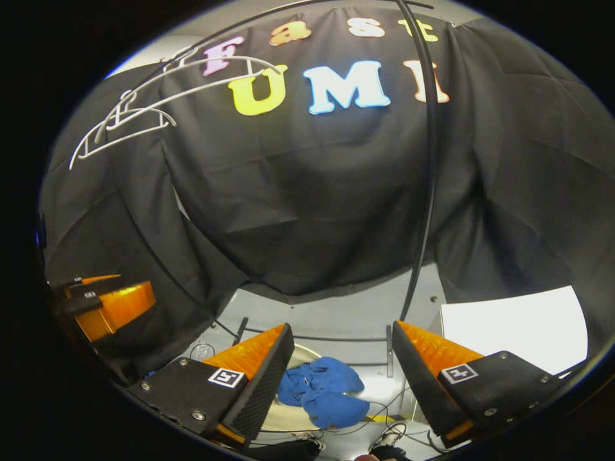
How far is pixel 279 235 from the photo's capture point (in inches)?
38.79

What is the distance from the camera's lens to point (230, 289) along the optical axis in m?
1.17

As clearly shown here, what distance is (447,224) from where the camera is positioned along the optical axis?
0.90m

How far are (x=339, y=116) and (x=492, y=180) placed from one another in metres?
0.70

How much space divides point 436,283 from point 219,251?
1307mm

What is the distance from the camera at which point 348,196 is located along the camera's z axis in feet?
2.85

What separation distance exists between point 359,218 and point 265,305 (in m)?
0.82

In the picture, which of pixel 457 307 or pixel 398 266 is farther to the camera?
pixel 398 266

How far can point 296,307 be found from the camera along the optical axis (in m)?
1.15

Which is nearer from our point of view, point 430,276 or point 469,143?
point 469,143

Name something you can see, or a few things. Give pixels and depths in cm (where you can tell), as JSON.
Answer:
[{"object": "pale floor", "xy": [339, 314], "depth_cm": 106.7}, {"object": "blue clothes", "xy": [321, 389]}]

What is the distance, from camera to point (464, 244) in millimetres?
819

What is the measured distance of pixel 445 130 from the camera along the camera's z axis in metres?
0.65

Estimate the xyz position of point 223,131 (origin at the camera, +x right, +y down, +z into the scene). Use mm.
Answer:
(-416, -520, 808)

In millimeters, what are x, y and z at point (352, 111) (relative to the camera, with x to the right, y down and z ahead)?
(163, -565, 707)

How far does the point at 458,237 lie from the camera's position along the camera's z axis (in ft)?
2.84

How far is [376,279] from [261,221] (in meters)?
0.77

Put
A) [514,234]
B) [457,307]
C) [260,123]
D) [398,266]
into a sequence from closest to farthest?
[457,307] → [514,234] → [260,123] → [398,266]
